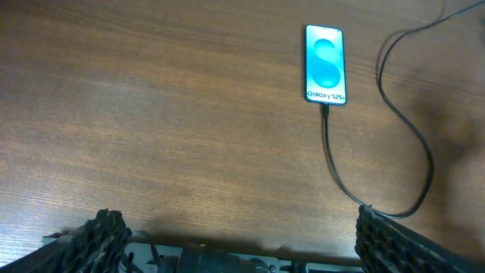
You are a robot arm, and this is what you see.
How far left/right must the TCP travel to sit in line with the phone at pixel (326, 90)?

right by 146 mm

depth of the phone at pixel (326, 90)

432 mm

